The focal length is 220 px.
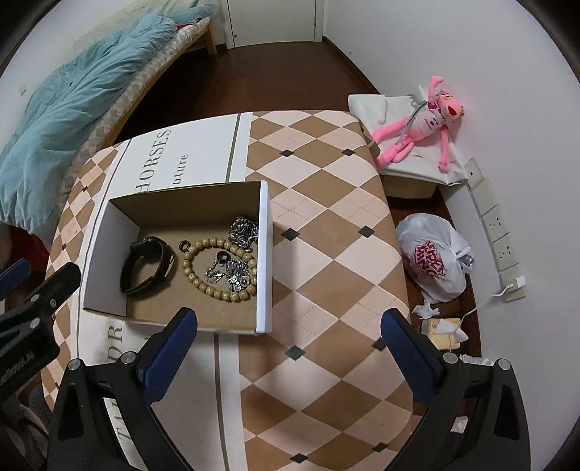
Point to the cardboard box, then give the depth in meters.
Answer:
[263,254], 0.153 meters

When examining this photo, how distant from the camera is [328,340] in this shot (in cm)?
19.5

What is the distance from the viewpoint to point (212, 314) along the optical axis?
20.4 cm

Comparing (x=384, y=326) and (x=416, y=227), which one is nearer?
(x=384, y=326)

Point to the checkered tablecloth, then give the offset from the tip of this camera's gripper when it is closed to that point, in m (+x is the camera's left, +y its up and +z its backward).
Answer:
(326, 254), offset (-0.038, 0.028, -0.098)

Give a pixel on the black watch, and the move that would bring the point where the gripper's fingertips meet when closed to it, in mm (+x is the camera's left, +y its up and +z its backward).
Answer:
[147, 266], offset (165, 13, -93)

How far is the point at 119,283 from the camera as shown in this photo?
0.197 metres

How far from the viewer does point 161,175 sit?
0.906 ft

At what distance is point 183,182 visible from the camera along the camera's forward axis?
0.268 metres

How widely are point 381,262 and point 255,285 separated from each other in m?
0.132

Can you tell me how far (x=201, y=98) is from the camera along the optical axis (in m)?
1.081

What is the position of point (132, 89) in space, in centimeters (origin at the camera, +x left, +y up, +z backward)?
(54.3, 54.8, -48.6)

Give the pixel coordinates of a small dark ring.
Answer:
[184, 245]

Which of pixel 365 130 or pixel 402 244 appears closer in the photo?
pixel 365 130

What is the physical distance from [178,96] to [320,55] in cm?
118.1

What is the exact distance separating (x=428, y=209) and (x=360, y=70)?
1.089m

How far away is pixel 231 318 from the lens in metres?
0.203

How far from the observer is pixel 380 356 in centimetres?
18.6

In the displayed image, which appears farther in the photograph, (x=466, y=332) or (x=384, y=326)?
(x=466, y=332)

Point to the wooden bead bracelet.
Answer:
(203, 279)

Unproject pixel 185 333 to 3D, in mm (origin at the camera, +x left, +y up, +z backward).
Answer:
(49, -41, -92)

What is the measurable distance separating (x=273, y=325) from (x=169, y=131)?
358 millimetres
